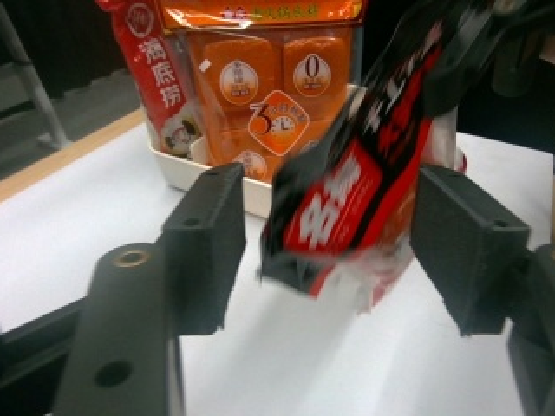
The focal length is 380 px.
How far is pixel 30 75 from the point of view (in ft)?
5.155

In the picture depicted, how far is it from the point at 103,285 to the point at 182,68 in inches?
11.52

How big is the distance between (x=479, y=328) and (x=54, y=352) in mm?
86

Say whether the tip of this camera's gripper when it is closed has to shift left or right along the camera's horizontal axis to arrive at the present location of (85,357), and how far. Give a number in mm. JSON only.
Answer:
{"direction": "left", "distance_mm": 40}

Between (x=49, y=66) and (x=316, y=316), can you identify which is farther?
(x=49, y=66)

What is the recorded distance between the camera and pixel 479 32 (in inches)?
5.39

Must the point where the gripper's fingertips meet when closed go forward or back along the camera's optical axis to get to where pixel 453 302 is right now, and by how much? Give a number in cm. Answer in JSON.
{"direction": "back", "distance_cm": 2.0}

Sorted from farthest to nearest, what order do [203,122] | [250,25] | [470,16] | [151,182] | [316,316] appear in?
[151,182] → [203,122] → [250,25] → [316,316] → [470,16]

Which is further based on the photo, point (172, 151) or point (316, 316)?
point (172, 151)

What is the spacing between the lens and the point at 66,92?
221.3 centimetres

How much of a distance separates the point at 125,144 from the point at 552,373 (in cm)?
50.5

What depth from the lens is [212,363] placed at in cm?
25.9

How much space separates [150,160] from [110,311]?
0.423 m

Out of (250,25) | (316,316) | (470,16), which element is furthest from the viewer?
(250,25)

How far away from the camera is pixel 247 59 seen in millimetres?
324

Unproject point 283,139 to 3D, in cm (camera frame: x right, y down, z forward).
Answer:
(0.6, -6.5, 36.0)

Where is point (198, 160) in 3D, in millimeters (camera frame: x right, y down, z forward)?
(-75, -46, 369)

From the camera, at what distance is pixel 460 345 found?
254 millimetres

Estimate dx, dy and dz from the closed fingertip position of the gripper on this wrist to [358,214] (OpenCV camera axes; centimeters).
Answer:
(2.0, 0.7, 4.7)

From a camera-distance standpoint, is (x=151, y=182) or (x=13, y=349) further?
(x=151, y=182)

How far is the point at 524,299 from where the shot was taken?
7.1cm

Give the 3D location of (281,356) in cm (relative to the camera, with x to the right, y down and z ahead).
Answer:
(0.3, 10.2, 25.9)

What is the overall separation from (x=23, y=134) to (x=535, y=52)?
222.4cm

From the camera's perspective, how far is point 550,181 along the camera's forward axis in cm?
38.7

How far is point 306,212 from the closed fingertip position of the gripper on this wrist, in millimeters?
44

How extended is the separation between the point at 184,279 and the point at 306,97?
0.295 meters

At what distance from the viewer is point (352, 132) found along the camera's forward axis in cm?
14.4
